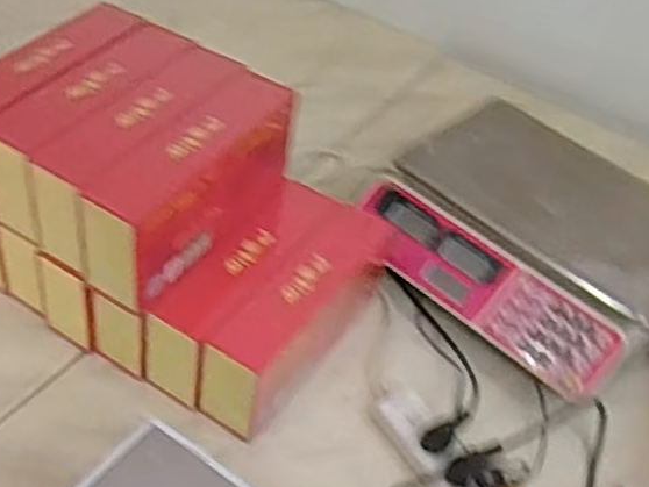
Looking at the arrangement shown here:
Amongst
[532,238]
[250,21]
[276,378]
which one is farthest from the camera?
[250,21]

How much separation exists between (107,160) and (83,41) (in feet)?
0.63

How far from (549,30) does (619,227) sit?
1.882 feet

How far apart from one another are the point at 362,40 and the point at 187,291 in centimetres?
76.7

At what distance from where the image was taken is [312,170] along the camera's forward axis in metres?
1.14

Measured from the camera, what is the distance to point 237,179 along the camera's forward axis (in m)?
0.80

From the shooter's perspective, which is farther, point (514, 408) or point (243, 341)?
point (514, 408)

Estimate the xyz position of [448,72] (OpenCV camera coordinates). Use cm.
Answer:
(19.6, -27.4, 137.0)

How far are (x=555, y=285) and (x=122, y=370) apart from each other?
0.48 meters

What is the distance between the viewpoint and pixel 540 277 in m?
0.92

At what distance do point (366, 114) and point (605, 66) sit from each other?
16.91 inches

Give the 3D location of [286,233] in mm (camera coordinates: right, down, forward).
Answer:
(-42, -11, 875)

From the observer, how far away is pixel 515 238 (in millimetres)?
893

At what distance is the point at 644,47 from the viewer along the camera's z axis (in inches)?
54.62

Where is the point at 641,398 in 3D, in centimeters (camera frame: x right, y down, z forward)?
(35.9, 17.9, 94.8)

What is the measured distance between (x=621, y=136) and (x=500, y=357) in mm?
640

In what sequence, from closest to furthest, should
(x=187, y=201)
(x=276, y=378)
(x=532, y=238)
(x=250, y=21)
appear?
(x=187, y=201)
(x=276, y=378)
(x=532, y=238)
(x=250, y=21)

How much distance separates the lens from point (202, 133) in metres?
0.78

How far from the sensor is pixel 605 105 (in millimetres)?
1425

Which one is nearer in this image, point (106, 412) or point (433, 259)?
point (106, 412)

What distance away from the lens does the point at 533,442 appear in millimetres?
841

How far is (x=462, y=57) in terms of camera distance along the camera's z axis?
1.48 m

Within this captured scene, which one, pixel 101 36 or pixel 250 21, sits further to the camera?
pixel 250 21
